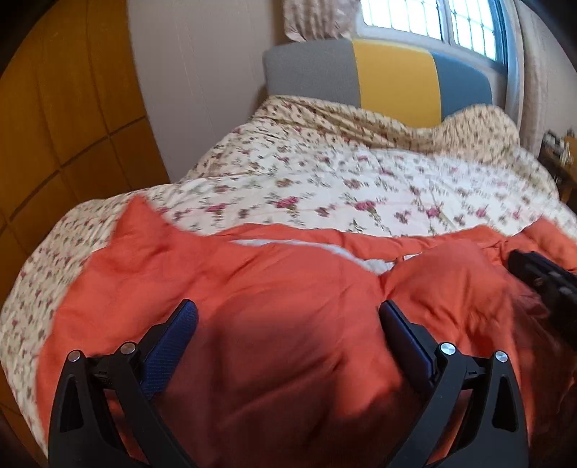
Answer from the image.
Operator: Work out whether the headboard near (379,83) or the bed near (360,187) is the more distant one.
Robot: That would be the headboard.
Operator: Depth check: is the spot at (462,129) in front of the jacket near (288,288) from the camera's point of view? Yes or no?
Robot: no
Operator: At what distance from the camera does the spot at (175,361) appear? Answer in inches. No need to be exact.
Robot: The camera is 3 inches from the spot at (175,361).
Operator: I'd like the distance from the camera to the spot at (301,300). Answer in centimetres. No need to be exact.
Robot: Somewhere near 10 centimetres.
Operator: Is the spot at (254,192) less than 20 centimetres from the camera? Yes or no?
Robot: no
